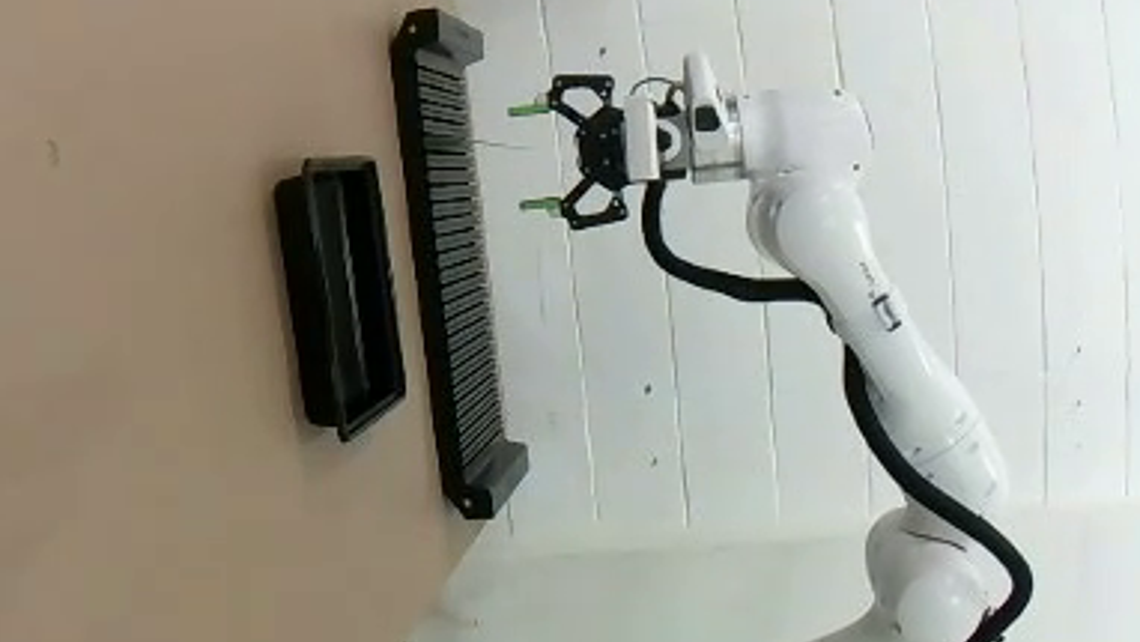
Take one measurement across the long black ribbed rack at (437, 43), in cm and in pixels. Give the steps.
True size ≈ 48.0 cm
Edge pixels: (431, 9), (487, 516)
Size in pixels = √((487 − 431)² + (516 − 9)²) = 510 px
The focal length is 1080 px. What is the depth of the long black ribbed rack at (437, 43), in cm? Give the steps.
Distance = focal length × true size / size in pixels = 1080 × 48.0 / 510 = 101.6 cm
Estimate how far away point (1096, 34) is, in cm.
175.4
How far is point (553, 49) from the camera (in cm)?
202.0
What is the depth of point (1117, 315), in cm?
186.2
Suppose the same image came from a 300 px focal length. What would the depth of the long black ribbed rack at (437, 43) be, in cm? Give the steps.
Distance = focal length × true size / size in pixels = 300 × 48.0 / 510 = 28.2 cm
